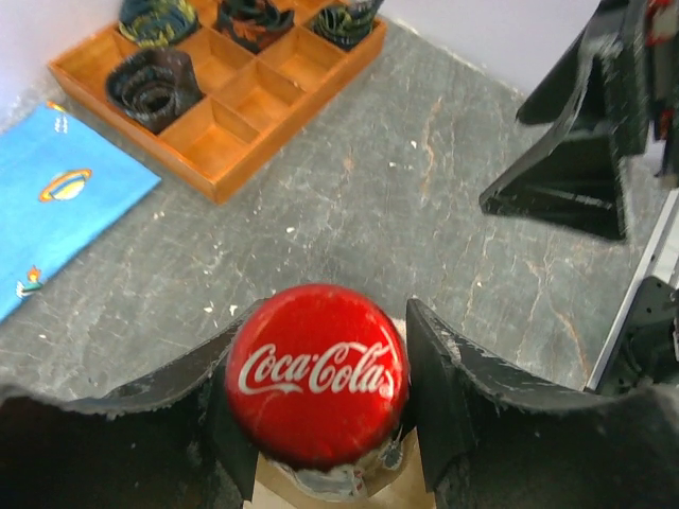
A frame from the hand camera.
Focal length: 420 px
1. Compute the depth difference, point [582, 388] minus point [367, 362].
The gap is 13.8 inches.
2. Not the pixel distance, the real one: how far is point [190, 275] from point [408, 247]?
That's roughly 9.7 inches.
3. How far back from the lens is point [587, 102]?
Roughly 6.4 inches.
